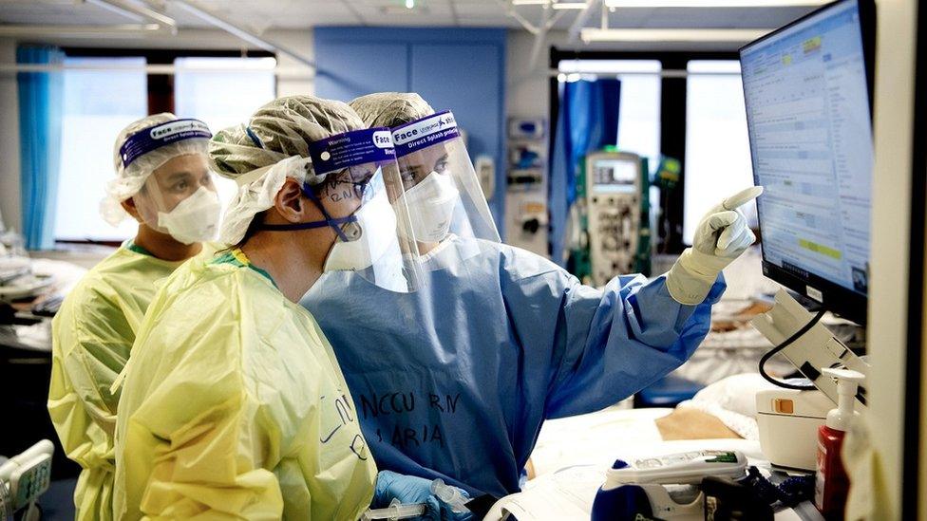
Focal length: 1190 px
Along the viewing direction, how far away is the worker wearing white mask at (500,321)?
1.93 meters
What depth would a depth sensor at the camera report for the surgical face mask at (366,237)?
1.74 meters
